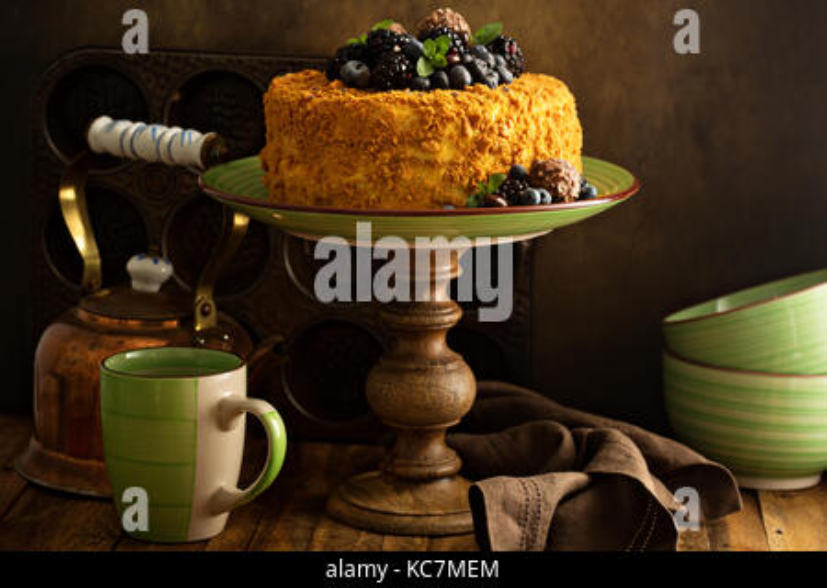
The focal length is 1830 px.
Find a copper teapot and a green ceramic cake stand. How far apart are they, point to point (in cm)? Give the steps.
Copper teapot: at (118, 320), depth ≈ 120.4 cm
Green ceramic cake stand: at (418, 339), depth ≈ 116.9 cm
Offset in the image plane ≈ 19.7 cm
Depth offset = 120.4 - 116.9 = 3.5 cm
Distance = √(offset in the image plane² + depth offset²) = √(19.7² + 3.5²) = 20.0 cm
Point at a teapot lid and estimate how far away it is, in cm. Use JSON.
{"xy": [142, 293], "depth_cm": 122.7}
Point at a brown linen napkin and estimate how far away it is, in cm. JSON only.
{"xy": [577, 478], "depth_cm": 114.2}
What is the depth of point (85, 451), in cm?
120.2
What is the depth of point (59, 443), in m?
1.21
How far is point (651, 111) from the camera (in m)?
1.27
